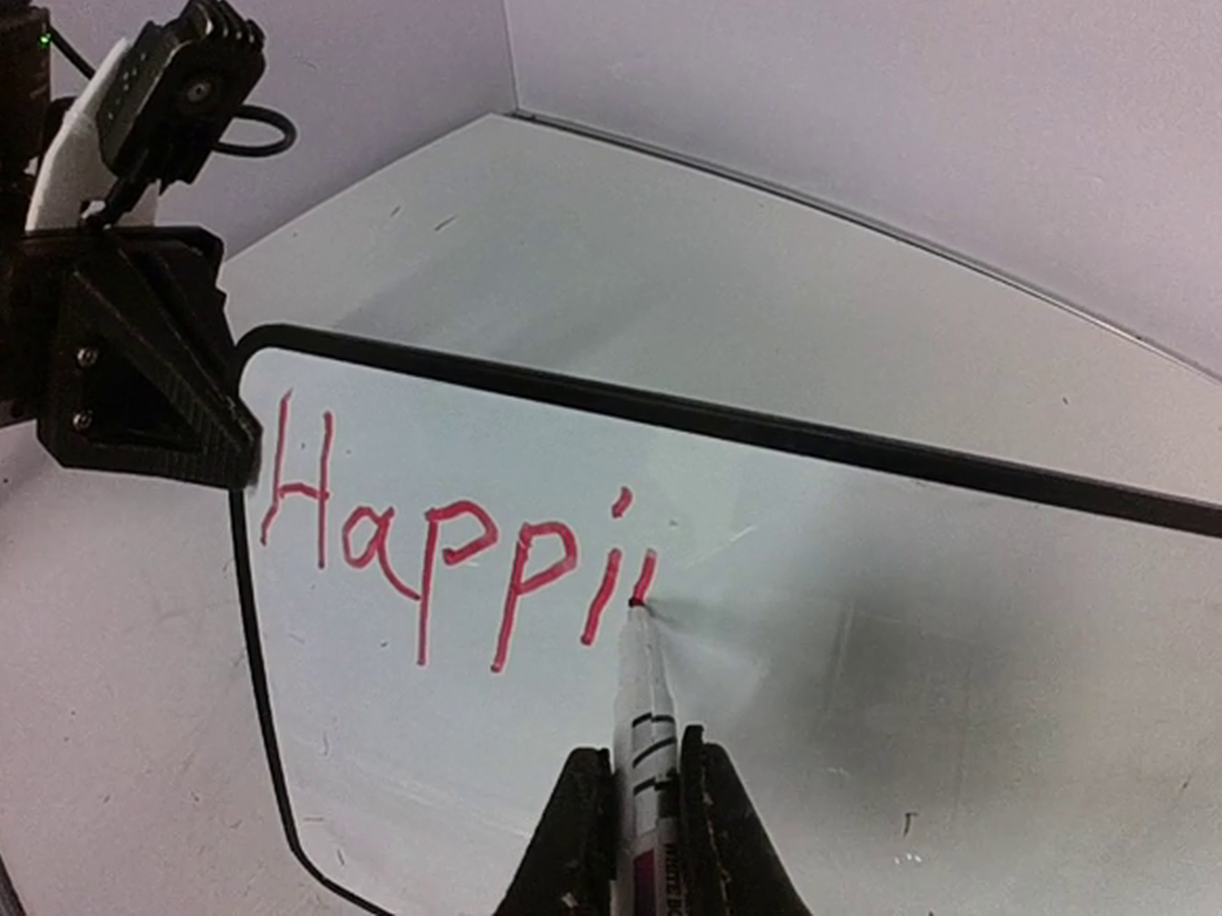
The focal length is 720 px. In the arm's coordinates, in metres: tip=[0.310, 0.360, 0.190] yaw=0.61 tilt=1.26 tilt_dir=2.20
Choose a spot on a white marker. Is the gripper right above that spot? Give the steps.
White marker: at (644, 717)
Where the gripper would land: below the picture
Gap right in the picture: about -0.002 m
Gap up in the picture: about 0.011 m
Picture right, in the arm's axes = (cos(yaw), sin(yaw)) = (cos(0.61), sin(0.61)) = (0.820, 0.573)
Picture up, in the arm's axes = (-sin(yaw), cos(yaw)) = (-0.573, 0.820)
Move = gap right * picture right + gap up * picture up = -0.002 * (0.820, 0.573) + 0.011 * (-0.573, 0.820) = (-0.008, 0.008) m
Goal = tip + move = (0.310, 0.360) + (-0.008, 0.008) = (0.302, 0.368) m
Distance to move = sqrt((-0.008)^2 + 0.008^2) = 0.011 m
Lined up (within 0.02 m)? 0.011 < 0.02, so yes
